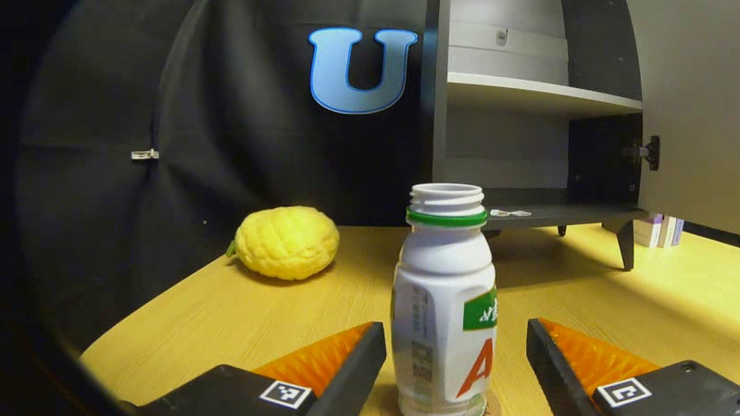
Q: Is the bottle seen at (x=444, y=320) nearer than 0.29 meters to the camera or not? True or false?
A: True.
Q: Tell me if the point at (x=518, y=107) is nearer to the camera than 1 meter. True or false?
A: True.
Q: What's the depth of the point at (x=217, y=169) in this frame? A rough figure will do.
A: 0.80 meters.
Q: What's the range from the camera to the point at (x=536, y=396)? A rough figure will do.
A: 0.19 meters.
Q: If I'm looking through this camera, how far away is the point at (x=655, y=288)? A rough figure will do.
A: 0.29 meters.
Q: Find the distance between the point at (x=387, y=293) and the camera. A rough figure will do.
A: 0.44 meters.
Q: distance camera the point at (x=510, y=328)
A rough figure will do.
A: 0.31 meters.
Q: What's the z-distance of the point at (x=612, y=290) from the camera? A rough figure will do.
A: 0.33 meters.
